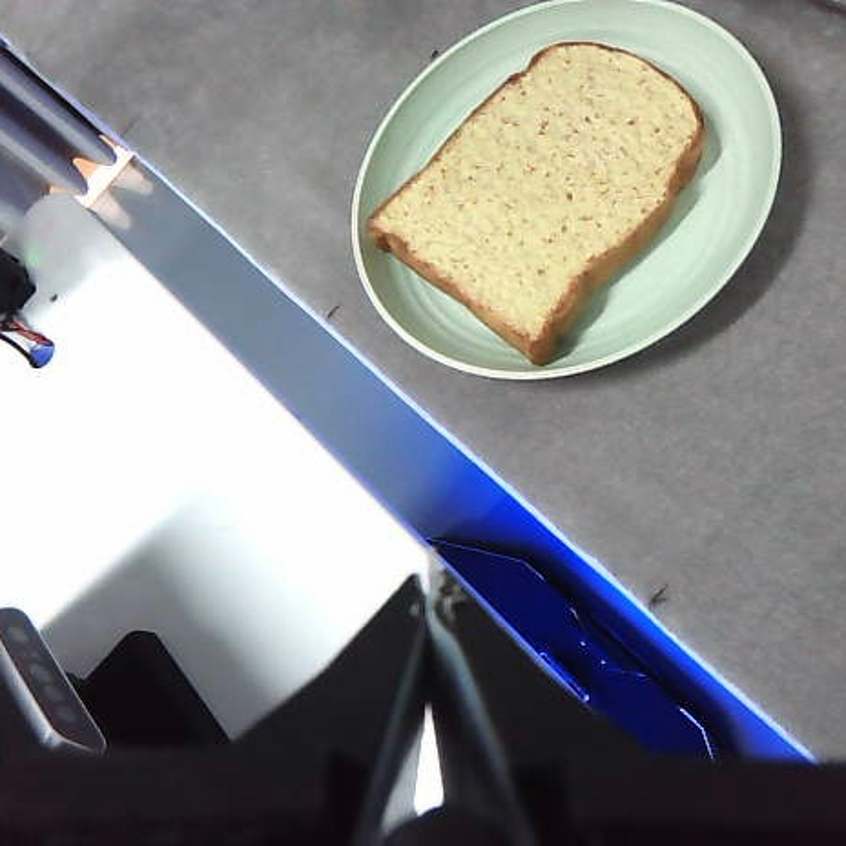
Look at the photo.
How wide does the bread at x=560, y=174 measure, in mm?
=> ~141 mm.
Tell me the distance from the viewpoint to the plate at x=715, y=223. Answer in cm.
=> ~37 cm.
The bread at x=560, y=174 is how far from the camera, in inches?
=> ~15 in.
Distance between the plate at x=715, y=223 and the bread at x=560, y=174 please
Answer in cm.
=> ~7 cm.
